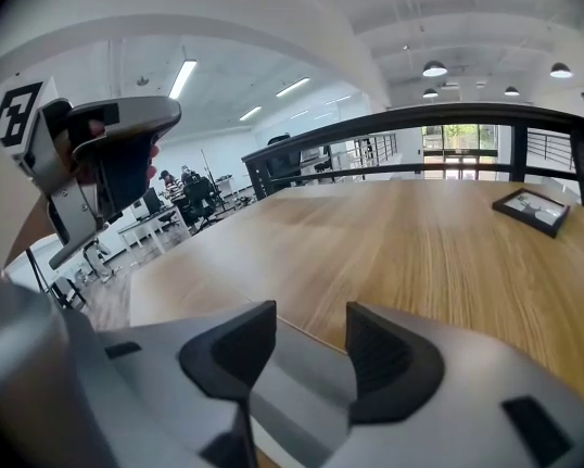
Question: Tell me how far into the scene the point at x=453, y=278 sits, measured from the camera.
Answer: 0.14 meters.

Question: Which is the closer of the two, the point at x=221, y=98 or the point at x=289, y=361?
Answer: The point at x=289, y=361.

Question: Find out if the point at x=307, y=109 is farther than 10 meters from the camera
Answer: No.

